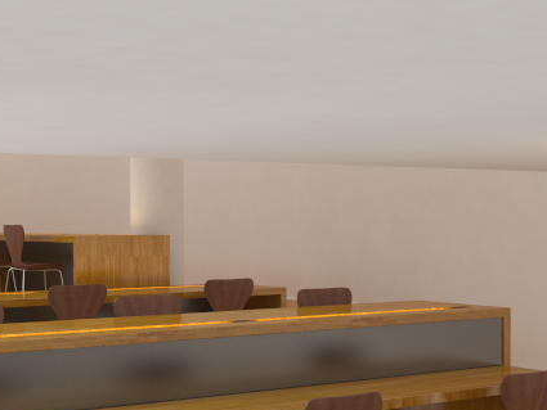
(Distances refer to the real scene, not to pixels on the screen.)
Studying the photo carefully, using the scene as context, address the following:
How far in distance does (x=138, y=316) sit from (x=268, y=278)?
5008 mm

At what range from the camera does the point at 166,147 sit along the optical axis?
2.46 metres

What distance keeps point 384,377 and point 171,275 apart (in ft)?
12.1

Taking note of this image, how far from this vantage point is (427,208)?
29.1ft

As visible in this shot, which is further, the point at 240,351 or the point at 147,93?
the point at 240,351

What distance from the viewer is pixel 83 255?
8.22 metres

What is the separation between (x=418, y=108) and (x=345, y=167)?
811 cm

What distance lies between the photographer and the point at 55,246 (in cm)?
1027

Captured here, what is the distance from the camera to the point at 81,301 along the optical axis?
705 centimetres

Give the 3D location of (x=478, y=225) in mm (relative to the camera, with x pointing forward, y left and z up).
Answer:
(8394, -1514, -153)

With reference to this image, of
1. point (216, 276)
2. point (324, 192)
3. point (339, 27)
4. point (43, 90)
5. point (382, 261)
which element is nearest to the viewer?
point (339, 27)

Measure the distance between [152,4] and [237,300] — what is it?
6930 mm

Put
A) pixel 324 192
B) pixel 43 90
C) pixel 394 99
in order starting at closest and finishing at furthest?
pixel 43 90
pixel 394 99
pixel 324 192

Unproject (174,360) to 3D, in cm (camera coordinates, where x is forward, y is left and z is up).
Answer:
(503, 44, -69)

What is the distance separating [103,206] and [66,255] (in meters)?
2.28

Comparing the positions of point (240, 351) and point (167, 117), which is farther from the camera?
point (240, 351)

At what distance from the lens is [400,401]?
5.06 meters

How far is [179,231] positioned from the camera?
30.1ft

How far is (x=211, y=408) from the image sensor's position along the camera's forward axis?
15.7ft

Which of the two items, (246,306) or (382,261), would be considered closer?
(246,306)

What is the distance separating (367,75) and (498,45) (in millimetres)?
235

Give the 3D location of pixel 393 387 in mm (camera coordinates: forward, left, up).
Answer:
(5354, -566, -864)

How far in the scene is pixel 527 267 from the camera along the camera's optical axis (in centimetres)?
799
